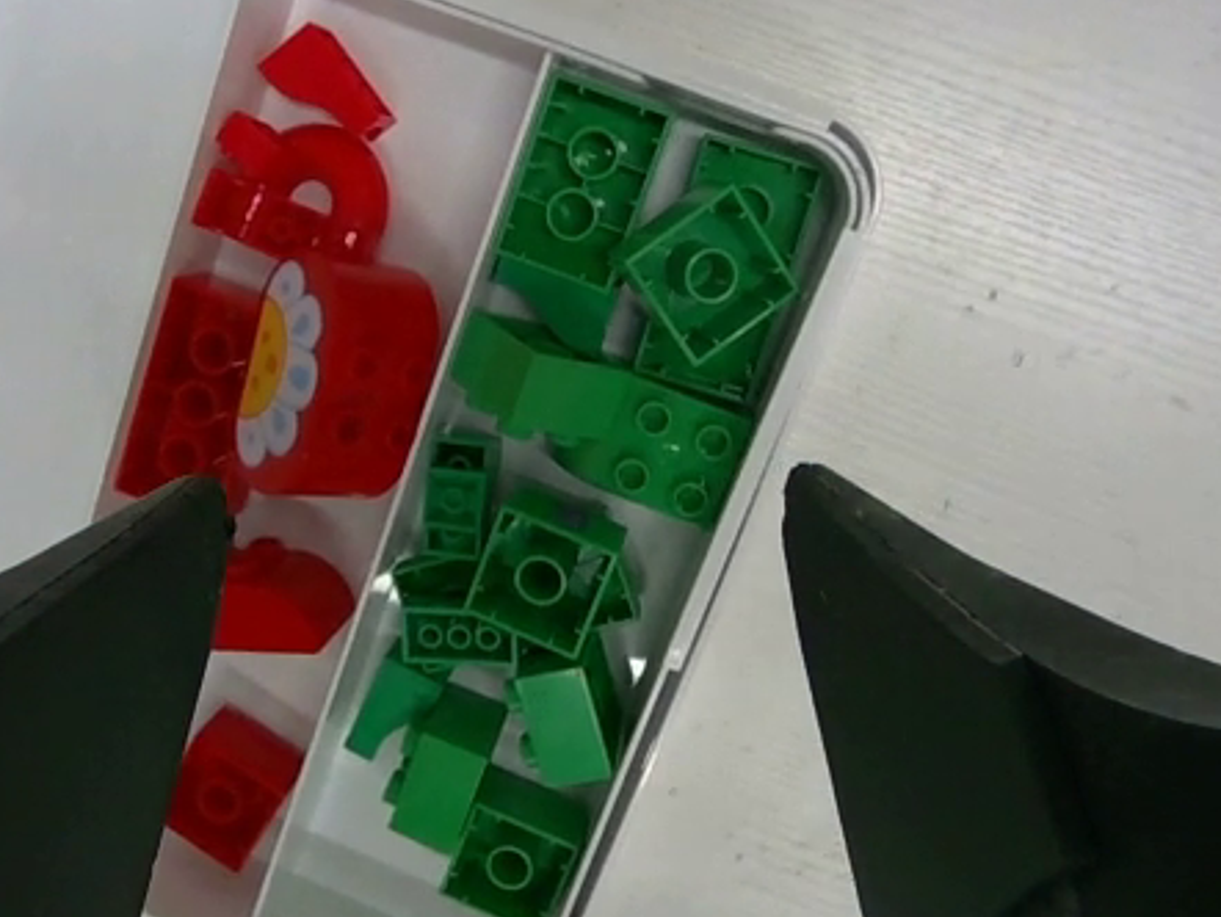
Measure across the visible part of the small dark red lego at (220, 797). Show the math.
Actual span ≈ 3.9 cm
Opposite edges: (190, 844), (264, 730)
Apparent span = √((264 − 190)² + (844 − 730)²) = 136 px
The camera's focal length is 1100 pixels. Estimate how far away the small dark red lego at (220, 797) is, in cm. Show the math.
Distance from the camera = focal length × actual span ÷ apparent span = 1100 × 3.9 ÷ 136 = 31.5 cm
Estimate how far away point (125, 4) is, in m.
0.309
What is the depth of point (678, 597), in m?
0.294
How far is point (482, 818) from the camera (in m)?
0.302
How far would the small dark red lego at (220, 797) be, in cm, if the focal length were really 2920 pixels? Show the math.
Distance from the camera = focal length × actual span ÷ apparent span = 2920 × 3.9 ÷ 136 = 83.7 cm
